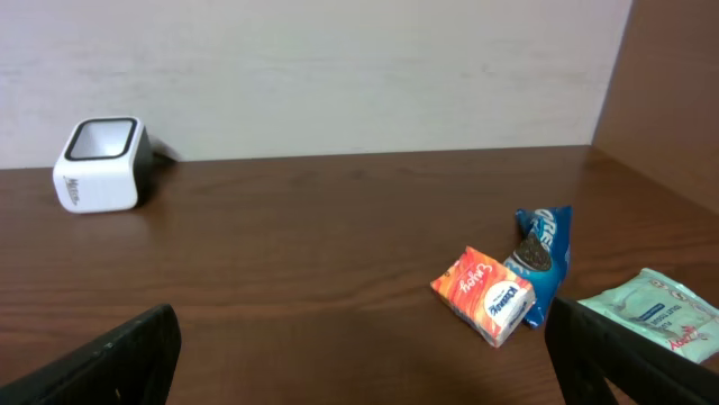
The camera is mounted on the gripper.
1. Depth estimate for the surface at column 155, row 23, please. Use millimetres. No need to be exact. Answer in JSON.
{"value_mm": 491}
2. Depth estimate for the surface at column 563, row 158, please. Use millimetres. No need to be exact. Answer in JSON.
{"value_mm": 632}
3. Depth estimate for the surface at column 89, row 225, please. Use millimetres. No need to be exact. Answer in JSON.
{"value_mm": 435}
